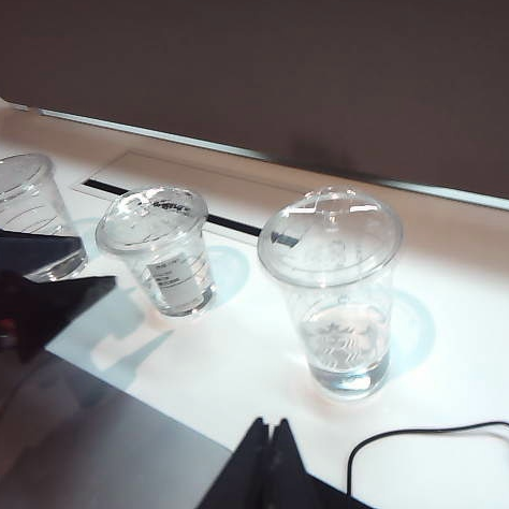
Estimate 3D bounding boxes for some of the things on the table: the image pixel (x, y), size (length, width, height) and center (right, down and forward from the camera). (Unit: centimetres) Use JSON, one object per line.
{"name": "clear plastic cup", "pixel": [331, 251], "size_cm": [8.7, 7.6, 15.1], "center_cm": [6.4, 4.1, 35.3]}

